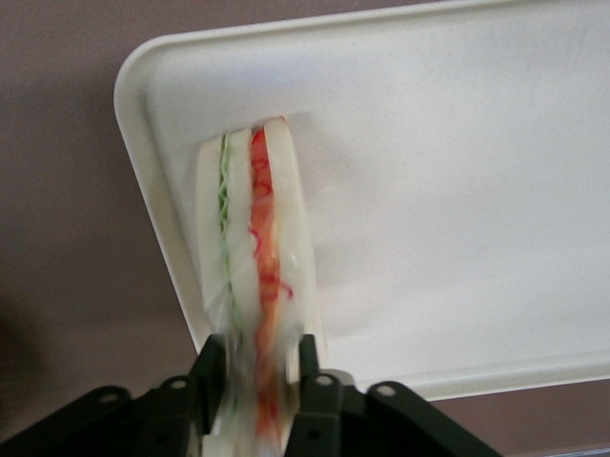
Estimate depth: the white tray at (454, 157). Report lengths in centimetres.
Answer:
roughly 20.9 cm
